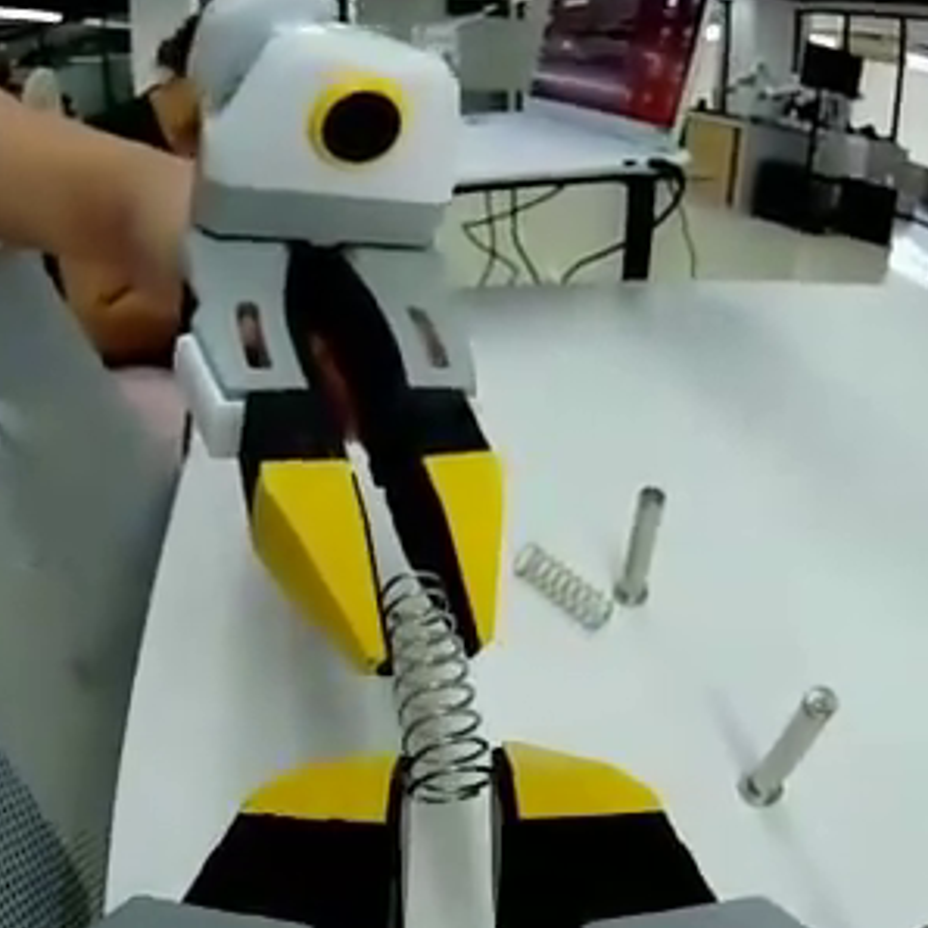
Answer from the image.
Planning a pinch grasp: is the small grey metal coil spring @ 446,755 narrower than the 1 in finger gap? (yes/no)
yes
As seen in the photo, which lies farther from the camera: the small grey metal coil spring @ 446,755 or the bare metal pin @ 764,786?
I'd go with the bare metal pin.
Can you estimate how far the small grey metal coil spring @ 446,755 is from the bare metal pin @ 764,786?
It's about 15 cm.
